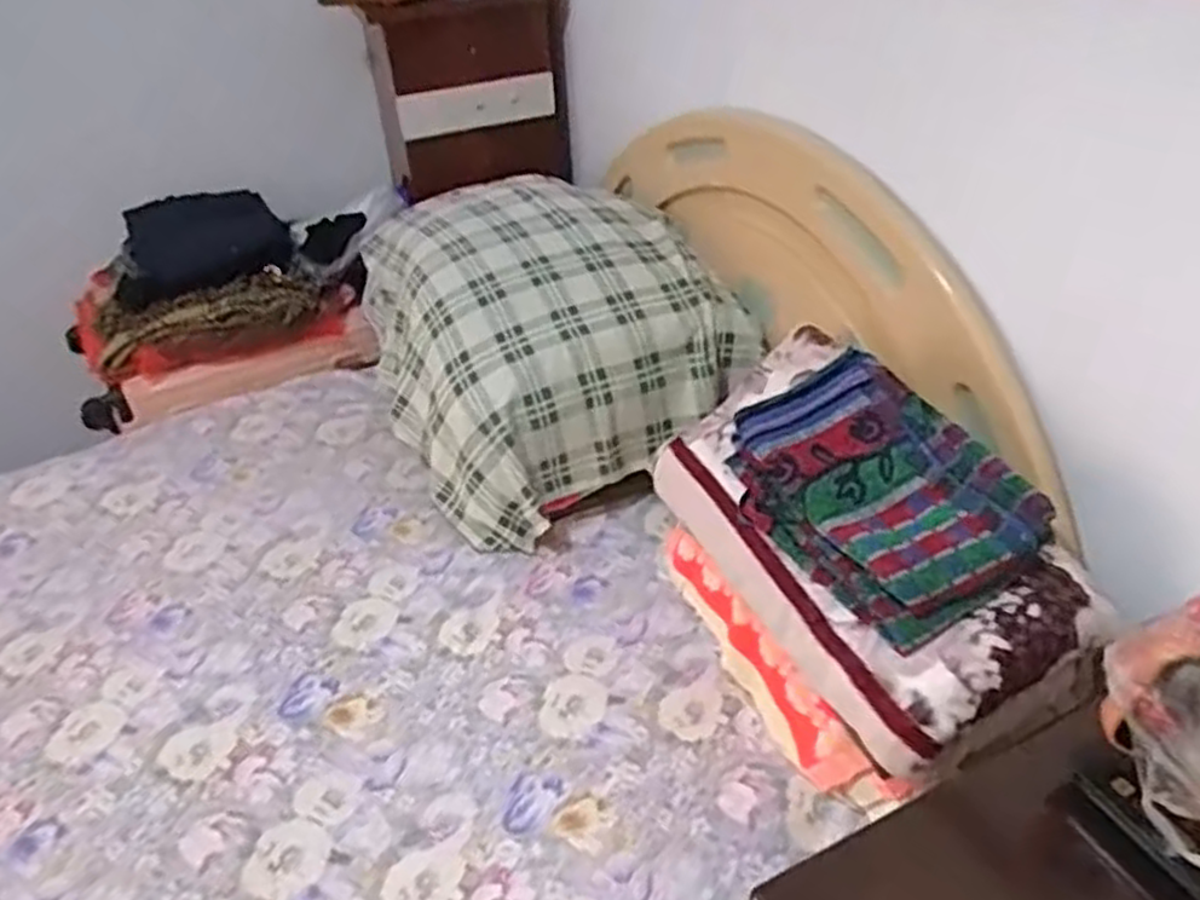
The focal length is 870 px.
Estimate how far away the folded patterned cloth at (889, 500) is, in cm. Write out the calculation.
Edge pixels: (760, 400), (989, 599)
Real size ~ 36.2 cm
Size in the image = sqrt((989 - 760)**2 + (599 - 400)**2) = 303 px
Depth = focal length * real size / size in the image = 870 * 36.2 / 303 = 103.9 cm
